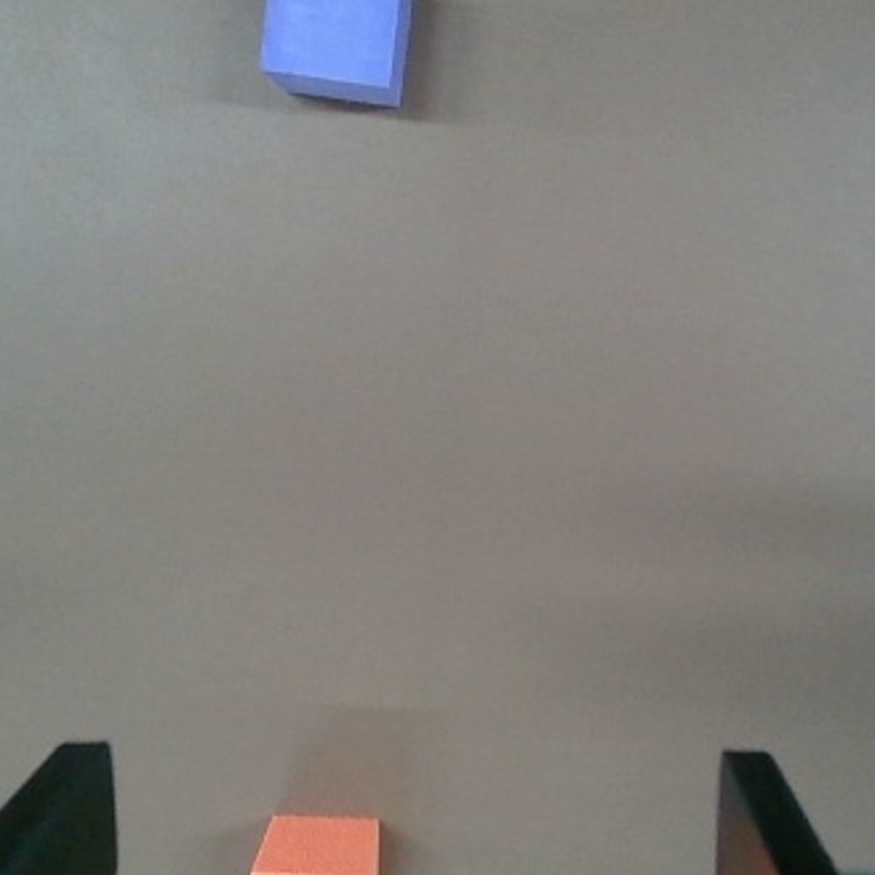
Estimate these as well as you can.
Splitting the photo into two halves along a vertical line through the gripper, is the blue block at (337, 20) missing from the left or right part?
right

Suppose the orange block at (318, 860) is slid to the left in the camera's view while the gripper stays still. Relative to the gripper, is the orange block at (318, 860) moving toward it or away from it?
away from it

